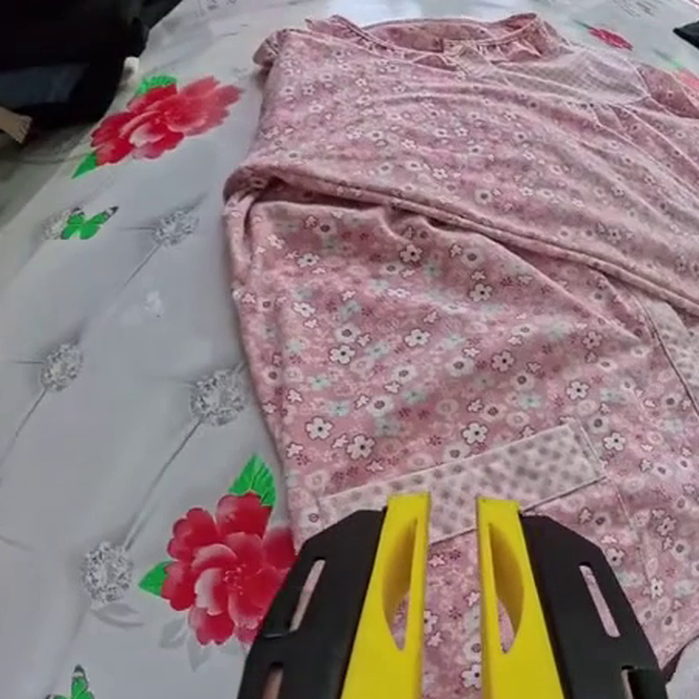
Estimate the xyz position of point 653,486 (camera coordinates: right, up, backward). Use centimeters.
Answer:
(16.4, -6.6, -18.8)

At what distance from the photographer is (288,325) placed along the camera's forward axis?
24.2 cm

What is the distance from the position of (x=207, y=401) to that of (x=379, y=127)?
0.226 m

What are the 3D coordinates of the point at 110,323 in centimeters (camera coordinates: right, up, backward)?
(-15.2, 2.5, -26.9)

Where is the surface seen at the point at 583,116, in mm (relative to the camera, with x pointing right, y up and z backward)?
(189, 228, -344)

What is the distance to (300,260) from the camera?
0.277 meters

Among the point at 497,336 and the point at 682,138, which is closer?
the point at 497,336

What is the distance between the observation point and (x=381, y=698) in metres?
0.055

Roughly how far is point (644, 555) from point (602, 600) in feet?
0.493

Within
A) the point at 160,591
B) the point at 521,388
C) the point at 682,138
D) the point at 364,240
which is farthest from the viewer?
the point at 682,138

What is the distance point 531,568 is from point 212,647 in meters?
0.173

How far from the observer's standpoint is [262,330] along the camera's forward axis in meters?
0.252

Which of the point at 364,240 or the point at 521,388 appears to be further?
the point at 364,240

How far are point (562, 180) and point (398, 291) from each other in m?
0.163

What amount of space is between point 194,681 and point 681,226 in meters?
0.455

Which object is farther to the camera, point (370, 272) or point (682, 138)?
point (682, 138)

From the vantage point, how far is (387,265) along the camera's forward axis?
0.897ft

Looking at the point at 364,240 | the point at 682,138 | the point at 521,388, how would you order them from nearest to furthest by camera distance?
the point at 521,388, the point at 364,240, the point at 682,138

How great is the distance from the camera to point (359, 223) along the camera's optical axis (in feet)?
0.896

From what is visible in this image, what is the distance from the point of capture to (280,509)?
20.9 cm

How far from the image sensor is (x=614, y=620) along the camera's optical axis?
6.1 centimetres

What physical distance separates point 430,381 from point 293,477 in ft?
0.276

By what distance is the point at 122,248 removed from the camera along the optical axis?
0.982ft
